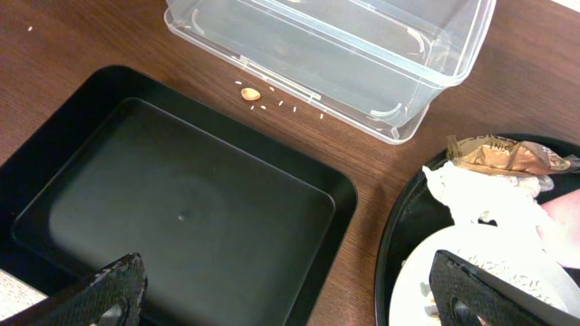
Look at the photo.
[request] If the camera were rotated 180 degrees about its viewing axis, would the white tissue appear to the right of the gripper? Return JSON.
[reply] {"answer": "no"}
[request] Would packing the white tissue away shrink the tally of items left of the gripper in the camera's view? Return JSON.
[reply] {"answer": "no"}
